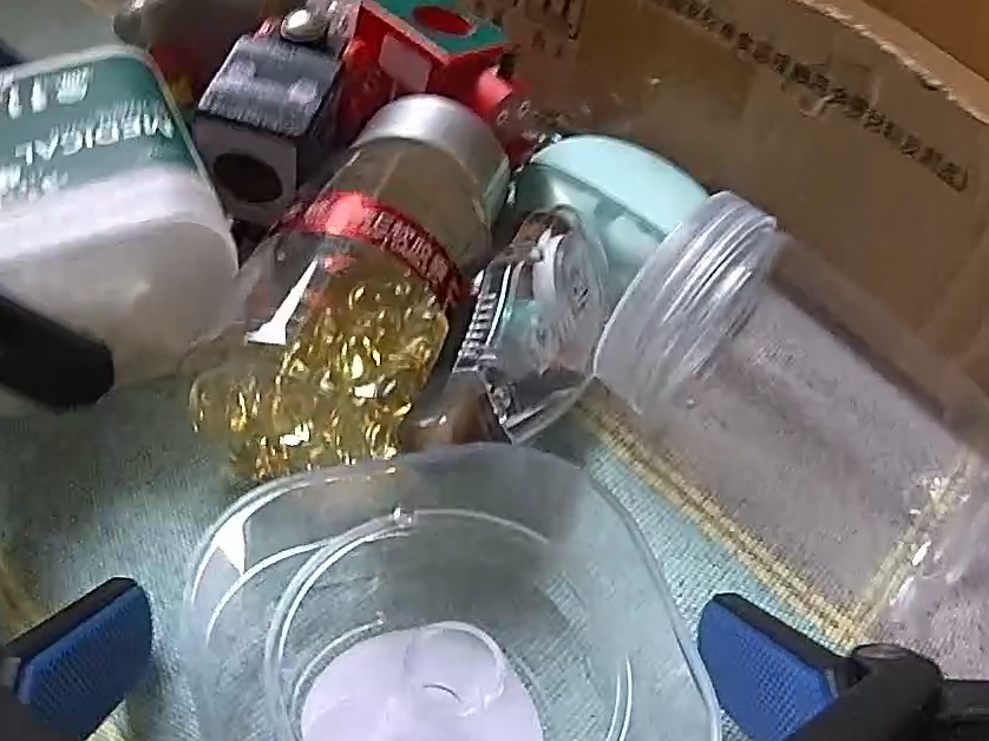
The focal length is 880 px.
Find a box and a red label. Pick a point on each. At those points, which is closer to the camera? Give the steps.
Box: pixel (734, 4), depth ≈ 19.5 cm
Red label: pixel (353, 217), depth ≈ 16.5 cm
Depths: 16.5 < 19.5
Answer: red label
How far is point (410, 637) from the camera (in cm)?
14.3
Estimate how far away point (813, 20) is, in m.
0.181
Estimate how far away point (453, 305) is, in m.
0.166
